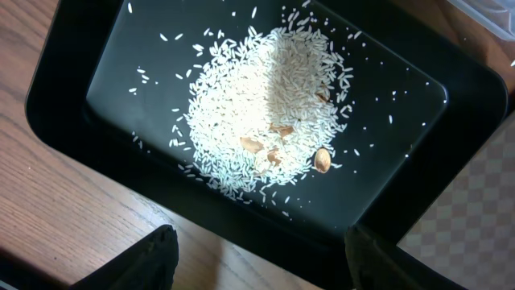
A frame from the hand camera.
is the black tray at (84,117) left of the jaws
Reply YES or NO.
YES.
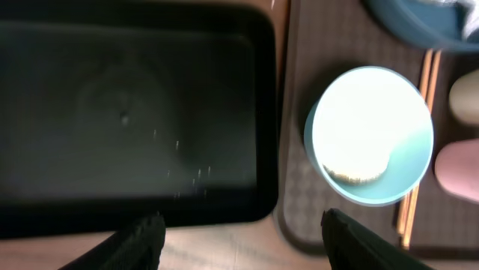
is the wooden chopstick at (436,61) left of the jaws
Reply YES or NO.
NO.
